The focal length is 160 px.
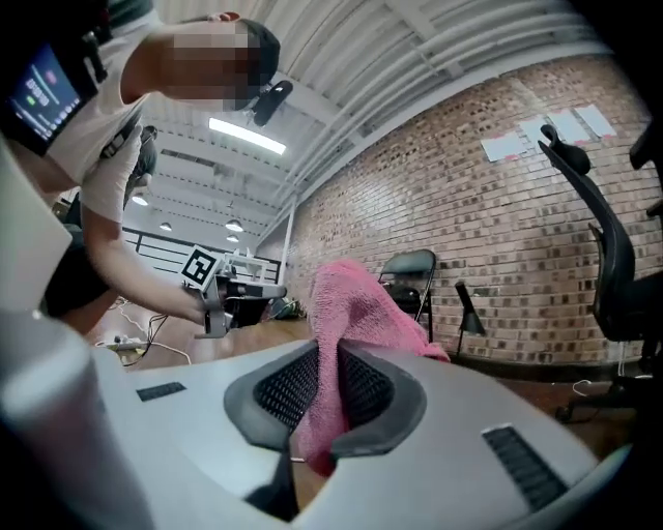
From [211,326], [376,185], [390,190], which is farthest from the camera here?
[376,185]

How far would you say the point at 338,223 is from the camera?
2090mm

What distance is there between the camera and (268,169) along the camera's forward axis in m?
2.989

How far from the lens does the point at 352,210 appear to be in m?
1.877

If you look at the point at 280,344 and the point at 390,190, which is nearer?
the point at 280,344

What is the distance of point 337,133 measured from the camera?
1.846 metres

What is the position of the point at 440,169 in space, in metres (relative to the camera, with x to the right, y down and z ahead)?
(0.915, -0.765, 1.010)

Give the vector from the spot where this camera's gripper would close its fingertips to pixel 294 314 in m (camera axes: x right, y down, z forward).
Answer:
(-0.474, 0.672, 1.989)

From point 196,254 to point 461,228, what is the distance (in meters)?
1.305

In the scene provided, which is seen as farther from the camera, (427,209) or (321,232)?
(321,232)

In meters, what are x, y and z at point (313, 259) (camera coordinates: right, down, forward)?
(-0.250, -0.047, 2.448)

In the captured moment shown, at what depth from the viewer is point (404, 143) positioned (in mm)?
1342

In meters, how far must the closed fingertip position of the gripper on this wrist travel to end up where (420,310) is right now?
0.819

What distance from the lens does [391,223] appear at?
1371mm

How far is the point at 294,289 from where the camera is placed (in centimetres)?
280.4

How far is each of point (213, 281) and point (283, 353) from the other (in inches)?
8.17

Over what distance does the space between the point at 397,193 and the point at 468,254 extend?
86.4cm

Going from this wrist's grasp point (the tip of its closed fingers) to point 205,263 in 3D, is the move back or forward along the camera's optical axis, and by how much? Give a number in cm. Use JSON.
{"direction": "forward", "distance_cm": 11.4}

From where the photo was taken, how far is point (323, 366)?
0.314 ft

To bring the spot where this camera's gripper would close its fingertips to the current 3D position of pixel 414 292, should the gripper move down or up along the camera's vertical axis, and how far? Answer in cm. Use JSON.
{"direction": "down", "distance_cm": 12.0}

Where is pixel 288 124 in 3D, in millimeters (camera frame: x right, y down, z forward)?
(-675, -2292, 2060)

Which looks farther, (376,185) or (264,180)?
(264,180)

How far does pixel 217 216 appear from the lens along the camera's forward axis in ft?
15.440

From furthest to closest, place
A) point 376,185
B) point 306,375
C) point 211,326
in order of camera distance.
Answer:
point 376,185 → point 211,326 → point 306,375

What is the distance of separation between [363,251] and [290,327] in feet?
3.725

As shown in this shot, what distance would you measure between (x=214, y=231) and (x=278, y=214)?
2524mm

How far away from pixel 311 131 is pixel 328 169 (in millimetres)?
733
